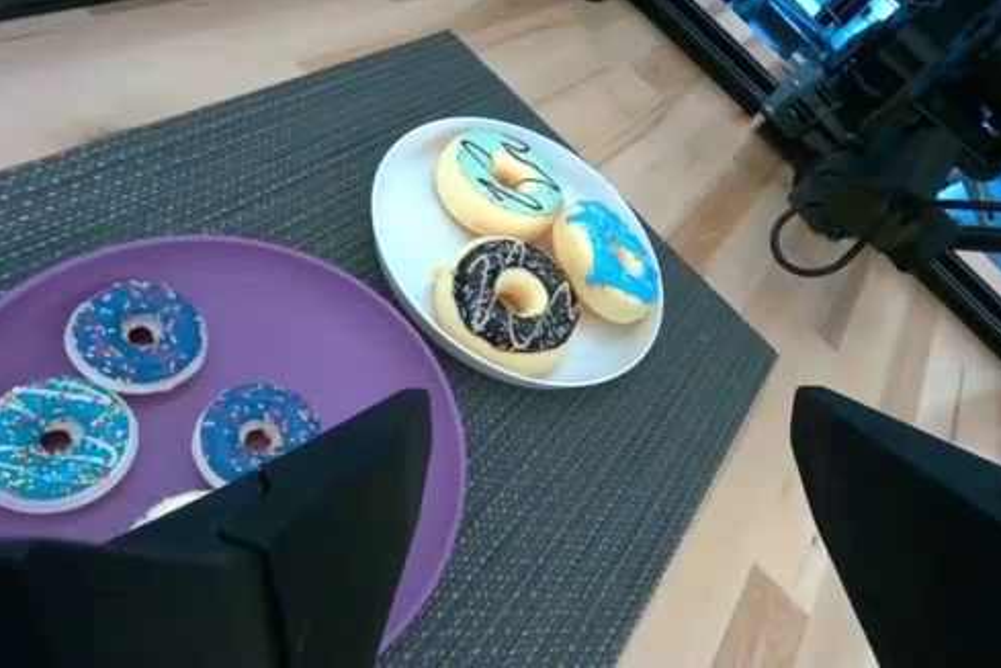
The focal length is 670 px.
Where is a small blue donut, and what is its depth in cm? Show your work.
Pixel: (54, 435)
Endpoints: (52, 380), (52, 511)
Size in pixels = 511 − 380 = 131 px
Actual size ≈ 4.6 cm
Depth = focal length × actual size ÷ size in pixels = 670 × 4.6 ÷ 131 = 23.5 cm
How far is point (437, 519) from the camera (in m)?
0.287
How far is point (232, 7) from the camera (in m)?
0.414
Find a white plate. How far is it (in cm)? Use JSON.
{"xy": [422, 238], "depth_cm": 37.8}
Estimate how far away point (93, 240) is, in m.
0.294
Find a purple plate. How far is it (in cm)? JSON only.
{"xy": [310, 332], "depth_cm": 31.3}
